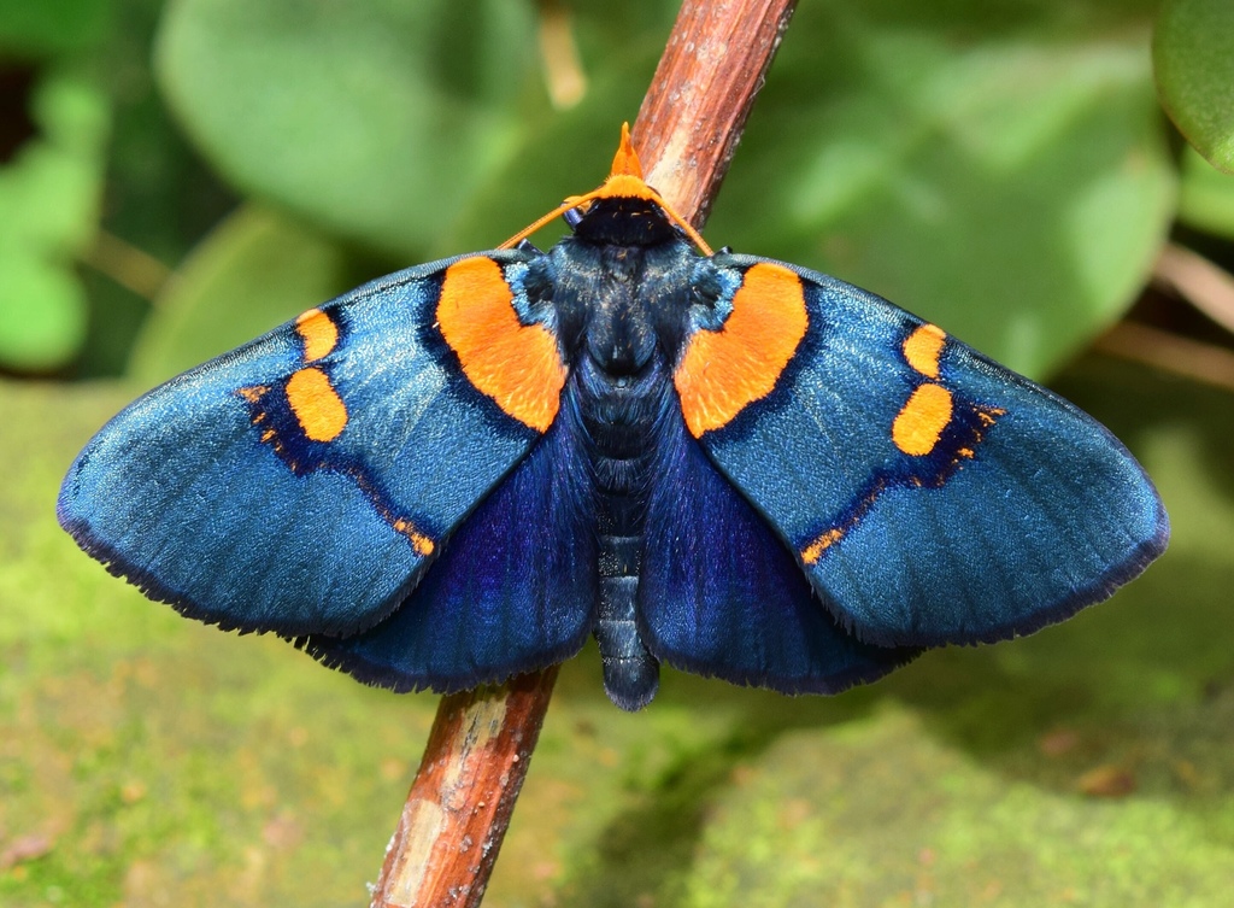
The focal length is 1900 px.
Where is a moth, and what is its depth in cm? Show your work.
Pixel: (611, 474)
Endpoints: (75, 466), (1155, 492)
Apparent size = √((1155 - 75)² + (492 - 466)²) = 1080 px
Real size ≈ 5.3 cm
Distance from the camera = focal length · real size / apparent size = 1900 · 5.3 / 1080 = 9.3 cm
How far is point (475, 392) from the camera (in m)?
0.095
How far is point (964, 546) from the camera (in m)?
0.093
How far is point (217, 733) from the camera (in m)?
0.119
